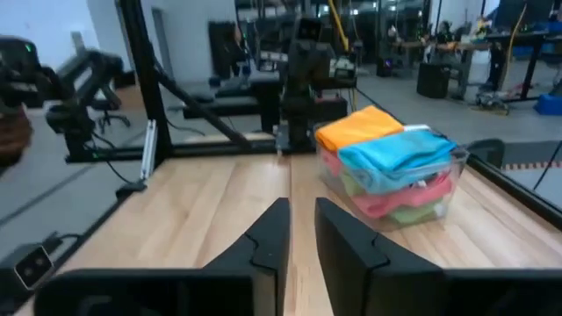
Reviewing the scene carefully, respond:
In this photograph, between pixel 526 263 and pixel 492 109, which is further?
pixel 492 109

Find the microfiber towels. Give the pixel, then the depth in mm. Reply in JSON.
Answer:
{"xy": [391, 153], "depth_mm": 437}

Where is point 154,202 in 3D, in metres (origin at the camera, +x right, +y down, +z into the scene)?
(-0.248, 0.083, 0.561)

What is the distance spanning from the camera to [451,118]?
3.90 meters

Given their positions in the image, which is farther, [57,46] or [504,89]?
[504,89]

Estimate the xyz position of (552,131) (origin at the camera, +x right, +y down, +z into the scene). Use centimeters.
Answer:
(313.9, -33.6, 324.1)

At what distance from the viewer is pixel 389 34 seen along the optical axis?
210.84 inches

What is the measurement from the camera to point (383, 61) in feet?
18.36

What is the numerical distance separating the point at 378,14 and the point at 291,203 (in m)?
5.79

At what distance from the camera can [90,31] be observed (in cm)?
411.8

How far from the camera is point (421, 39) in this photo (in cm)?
521.3

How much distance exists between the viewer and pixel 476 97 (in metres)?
4.46

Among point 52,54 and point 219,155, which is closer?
point 219,155

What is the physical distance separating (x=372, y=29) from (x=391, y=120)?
5.60 m

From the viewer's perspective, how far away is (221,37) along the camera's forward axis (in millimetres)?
4875

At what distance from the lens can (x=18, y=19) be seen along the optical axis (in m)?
3.55

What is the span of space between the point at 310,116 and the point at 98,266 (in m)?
0.53

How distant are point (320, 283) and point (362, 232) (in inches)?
12.27
